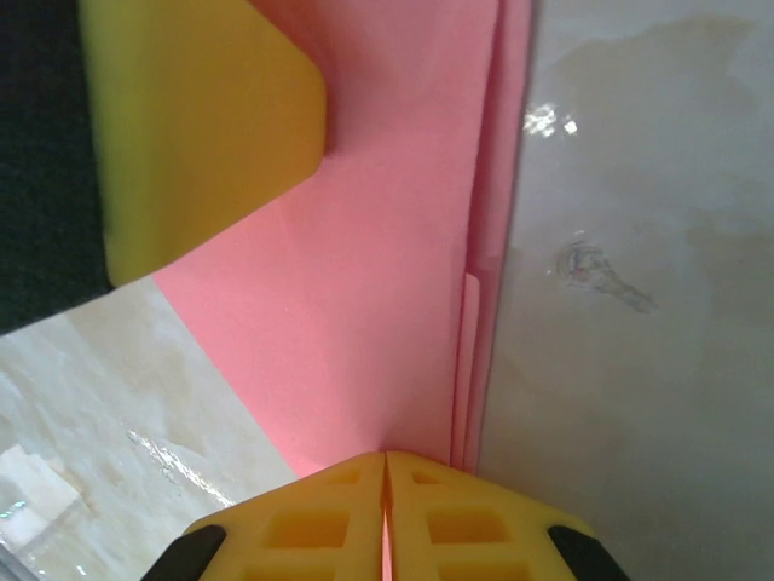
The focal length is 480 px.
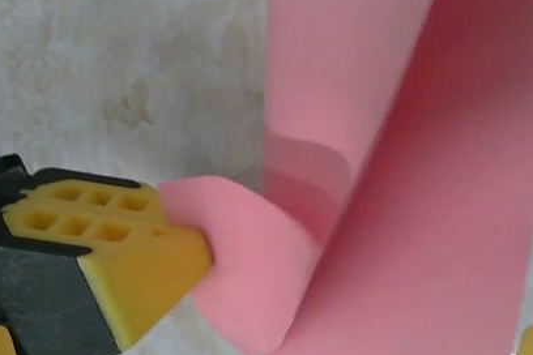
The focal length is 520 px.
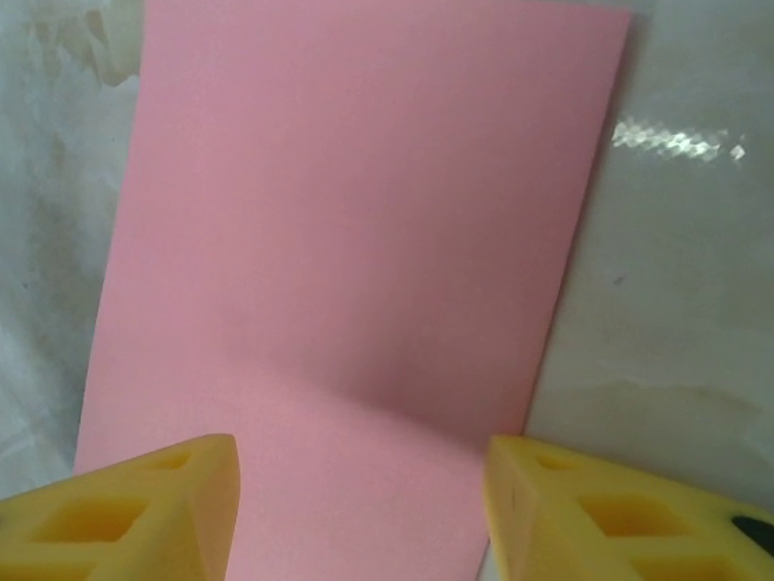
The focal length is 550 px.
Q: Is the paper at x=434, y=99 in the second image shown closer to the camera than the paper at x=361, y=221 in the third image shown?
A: no
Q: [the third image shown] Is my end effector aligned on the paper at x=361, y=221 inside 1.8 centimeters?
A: no
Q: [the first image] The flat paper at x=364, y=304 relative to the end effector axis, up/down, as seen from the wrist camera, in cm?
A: up: 3.5 centimeters
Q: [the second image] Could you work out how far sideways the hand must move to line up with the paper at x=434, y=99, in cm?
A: right: 4.6 centimeters
